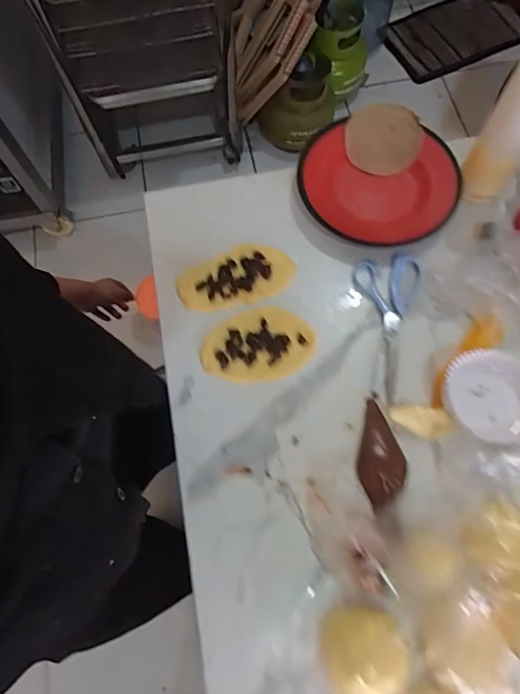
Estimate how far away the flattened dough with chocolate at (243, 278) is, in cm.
58.7
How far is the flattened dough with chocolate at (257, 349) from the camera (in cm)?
55.8
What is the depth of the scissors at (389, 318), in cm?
56.4
